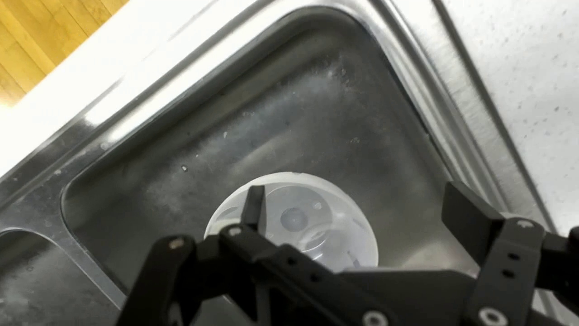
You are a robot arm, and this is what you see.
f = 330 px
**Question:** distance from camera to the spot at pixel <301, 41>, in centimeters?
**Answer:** Around 35.7 cm

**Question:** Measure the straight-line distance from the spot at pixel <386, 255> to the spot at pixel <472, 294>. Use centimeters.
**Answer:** Around 41.5 cm

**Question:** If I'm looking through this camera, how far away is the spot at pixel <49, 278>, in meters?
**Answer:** Around 0.547 m

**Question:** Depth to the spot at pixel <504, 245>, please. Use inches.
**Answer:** Around 3.9 in

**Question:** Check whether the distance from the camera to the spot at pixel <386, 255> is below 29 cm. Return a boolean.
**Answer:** False

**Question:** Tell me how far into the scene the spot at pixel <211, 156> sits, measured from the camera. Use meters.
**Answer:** Around 0.438 m

